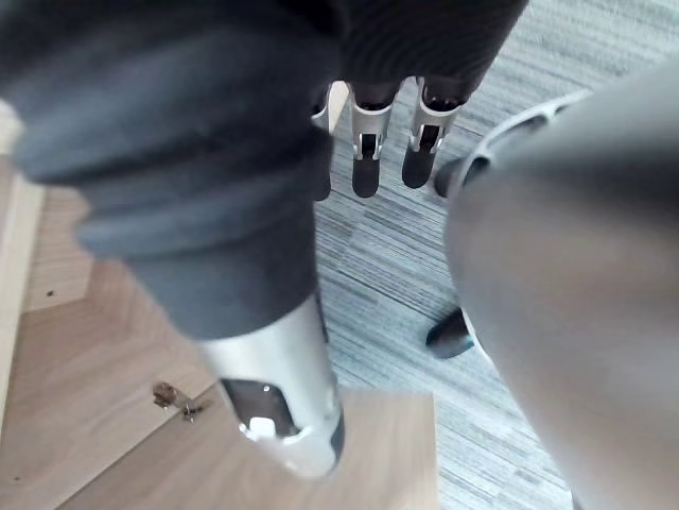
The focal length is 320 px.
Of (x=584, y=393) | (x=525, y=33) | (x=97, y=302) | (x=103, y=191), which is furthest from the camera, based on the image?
(x=97, y=302)

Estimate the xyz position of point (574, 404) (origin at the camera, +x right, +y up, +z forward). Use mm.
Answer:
(74, -42, 97)

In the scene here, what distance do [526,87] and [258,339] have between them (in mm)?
623

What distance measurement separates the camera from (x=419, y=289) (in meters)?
0.597

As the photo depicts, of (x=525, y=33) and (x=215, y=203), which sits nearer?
(x=215, y=203)

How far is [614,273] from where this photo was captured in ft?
0.291

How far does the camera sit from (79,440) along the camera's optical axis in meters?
0.422

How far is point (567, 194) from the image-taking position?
0.112 meters

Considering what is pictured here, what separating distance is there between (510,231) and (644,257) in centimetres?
5.6

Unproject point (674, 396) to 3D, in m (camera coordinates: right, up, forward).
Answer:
(0.079, -0.030, 0.071)

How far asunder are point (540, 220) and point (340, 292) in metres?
0.527

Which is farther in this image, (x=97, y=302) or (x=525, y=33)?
(x=97, y=302)

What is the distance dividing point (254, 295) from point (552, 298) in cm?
10.2

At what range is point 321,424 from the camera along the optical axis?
0.240 feet

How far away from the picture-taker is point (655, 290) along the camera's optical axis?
7.8 cm

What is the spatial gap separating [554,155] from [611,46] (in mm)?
544

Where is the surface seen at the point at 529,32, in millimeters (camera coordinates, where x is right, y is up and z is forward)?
(310, 362, 492)

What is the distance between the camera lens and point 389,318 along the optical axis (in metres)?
0.620

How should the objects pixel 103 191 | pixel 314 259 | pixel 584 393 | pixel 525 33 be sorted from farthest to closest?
pixel 525 33, pixel 584 393, pixel 314 259, pixel 103 191

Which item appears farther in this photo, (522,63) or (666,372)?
(522,63)

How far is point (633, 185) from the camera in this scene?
0.298 feet

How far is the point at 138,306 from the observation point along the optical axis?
65.5 cm

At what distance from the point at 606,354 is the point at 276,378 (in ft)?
0.291
